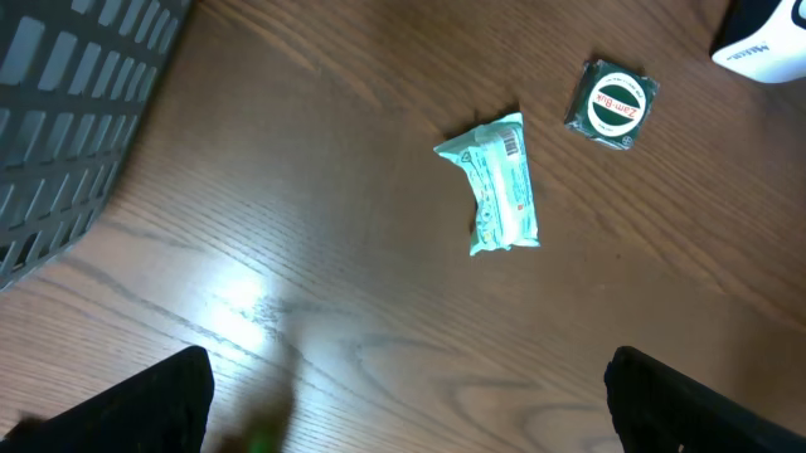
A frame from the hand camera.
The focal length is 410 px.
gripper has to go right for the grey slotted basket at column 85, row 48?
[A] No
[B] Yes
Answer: [A]
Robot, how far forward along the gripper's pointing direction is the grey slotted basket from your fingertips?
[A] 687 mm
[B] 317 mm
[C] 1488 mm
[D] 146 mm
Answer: [D]
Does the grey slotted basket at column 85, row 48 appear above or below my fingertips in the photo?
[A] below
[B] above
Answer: [B]
